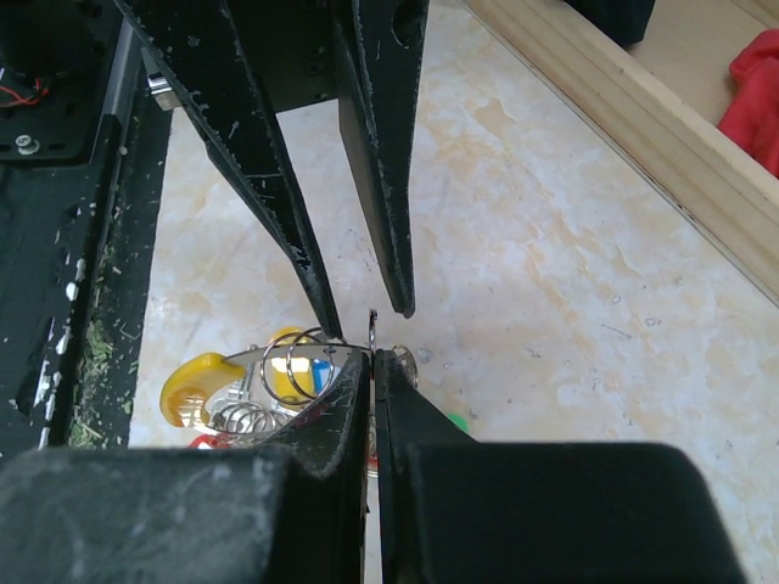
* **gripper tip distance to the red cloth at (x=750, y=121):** 352 millimetres
